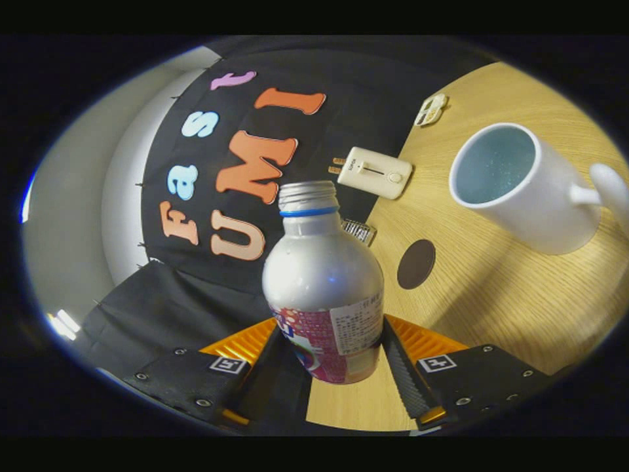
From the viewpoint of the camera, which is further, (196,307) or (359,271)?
(196,307)

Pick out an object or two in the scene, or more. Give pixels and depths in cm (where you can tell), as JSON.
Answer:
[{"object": "dark round coaster", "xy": [416, 263]}, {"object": "bottle", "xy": [322, 282], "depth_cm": 9.5}, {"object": "wooden table", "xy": [492, 308]}, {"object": "white cup", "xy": [518, 187]}]

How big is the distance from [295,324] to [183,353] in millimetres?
63

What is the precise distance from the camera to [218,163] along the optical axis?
89.3cm

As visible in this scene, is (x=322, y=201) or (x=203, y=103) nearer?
(x=322, y=201)

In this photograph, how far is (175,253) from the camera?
1.227 meters

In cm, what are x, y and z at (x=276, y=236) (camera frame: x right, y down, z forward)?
(-19.3, 0.1, 108.7)

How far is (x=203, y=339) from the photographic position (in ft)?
3.141

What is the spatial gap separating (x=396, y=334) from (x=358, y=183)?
46.4 centimetres

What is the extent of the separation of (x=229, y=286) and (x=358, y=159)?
1.228 metres

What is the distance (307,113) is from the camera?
72.1 centimetres

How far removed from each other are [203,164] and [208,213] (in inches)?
11.77

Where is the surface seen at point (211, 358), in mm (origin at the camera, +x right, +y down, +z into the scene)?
(-50, 64, 76)

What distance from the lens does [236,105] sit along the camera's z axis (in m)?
0.727

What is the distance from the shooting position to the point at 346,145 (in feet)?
2.557

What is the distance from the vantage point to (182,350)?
3.07 inches

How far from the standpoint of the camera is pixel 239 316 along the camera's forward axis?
3.857 ft

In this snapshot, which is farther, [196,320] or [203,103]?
[196,320]
